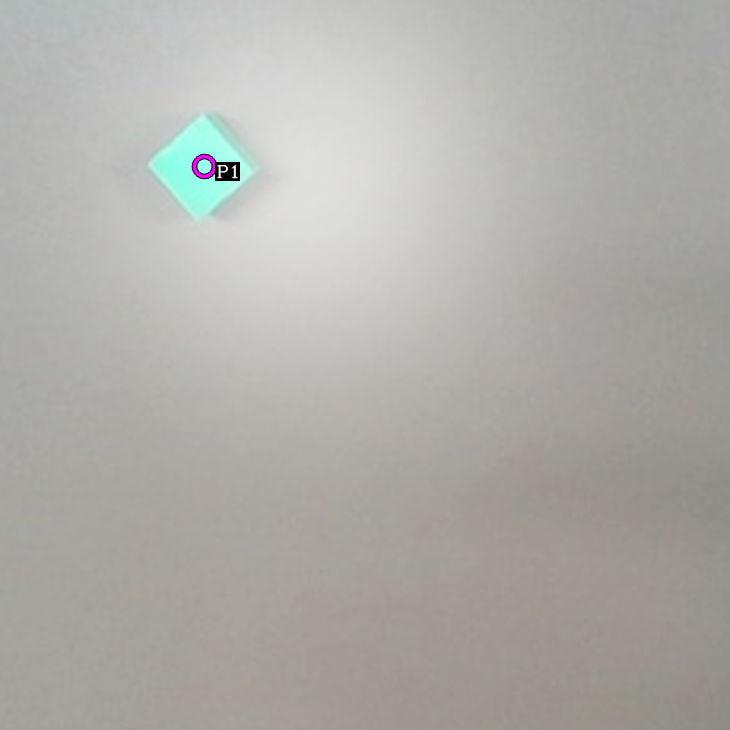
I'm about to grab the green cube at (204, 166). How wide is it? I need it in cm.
roughly 3.6 cm
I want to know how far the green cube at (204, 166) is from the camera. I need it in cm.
I'd say 55.4 cm.
